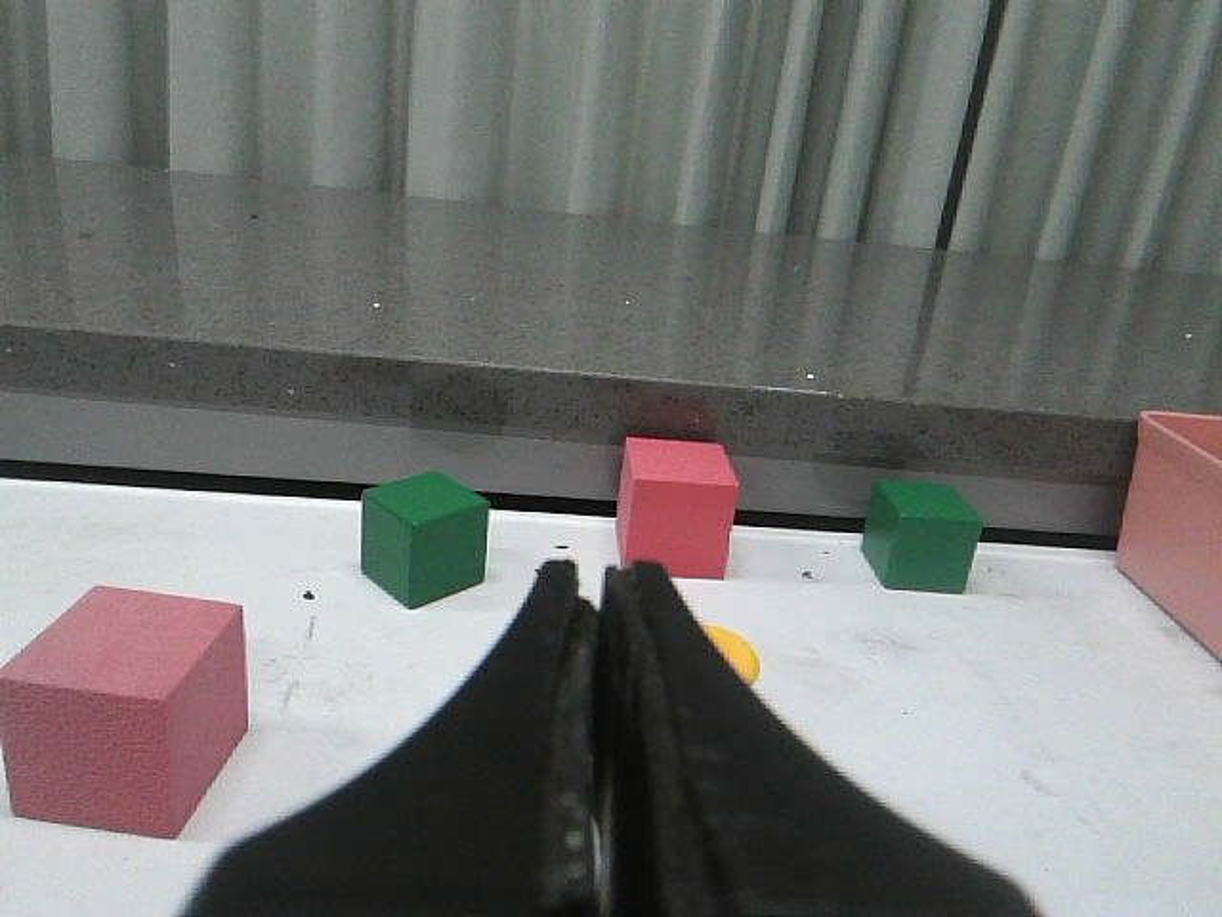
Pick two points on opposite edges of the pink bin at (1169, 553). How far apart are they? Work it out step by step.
Physical size ≈ 12.0 cm
Edge pixels: (1169, 413), (1169, 612)
Apparent size = 612 − 413 = 199 px
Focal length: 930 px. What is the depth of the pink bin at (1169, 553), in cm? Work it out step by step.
Depth = focal length × physical size ÷ apparent size = 930 × 12.0 ÷ 199 = 56.1 cm
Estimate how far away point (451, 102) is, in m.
1.094
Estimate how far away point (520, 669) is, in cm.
9.0
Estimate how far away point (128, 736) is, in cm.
31.6
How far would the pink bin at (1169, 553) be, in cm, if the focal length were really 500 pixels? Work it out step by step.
Depth = focal length × physical size ÷ apparent size = 500 × 12.0 ÷ 199 = 30.2 cm
